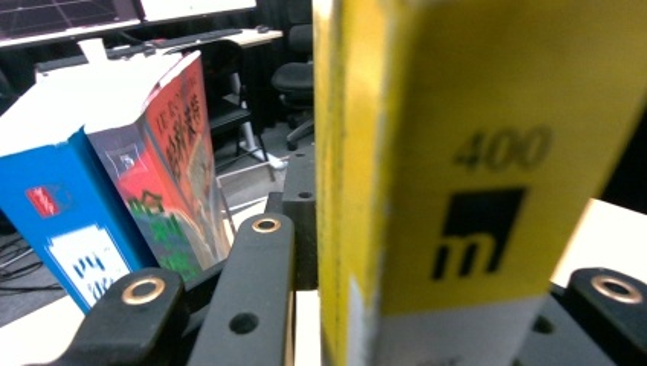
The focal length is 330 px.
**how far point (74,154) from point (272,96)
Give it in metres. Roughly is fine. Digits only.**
2.22

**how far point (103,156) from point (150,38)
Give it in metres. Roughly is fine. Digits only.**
1.86

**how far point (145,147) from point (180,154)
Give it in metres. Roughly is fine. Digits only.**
0.06

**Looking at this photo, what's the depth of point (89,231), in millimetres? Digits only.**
124

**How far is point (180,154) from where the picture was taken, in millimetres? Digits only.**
181

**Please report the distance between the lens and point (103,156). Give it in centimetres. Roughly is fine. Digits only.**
12

